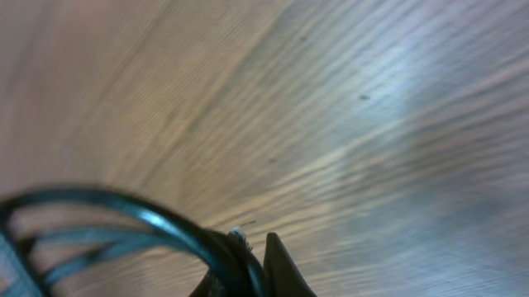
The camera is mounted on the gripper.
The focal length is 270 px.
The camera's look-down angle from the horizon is 60°.
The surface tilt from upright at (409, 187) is 90°.
